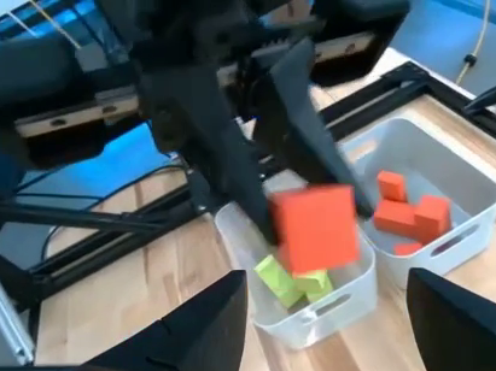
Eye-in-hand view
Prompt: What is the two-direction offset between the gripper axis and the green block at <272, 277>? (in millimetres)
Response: Left by 40 millimetres / down by 185 millimetres.

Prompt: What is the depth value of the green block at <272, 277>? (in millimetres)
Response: ~487 millimetres.

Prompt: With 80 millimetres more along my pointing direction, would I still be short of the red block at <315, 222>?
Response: No.

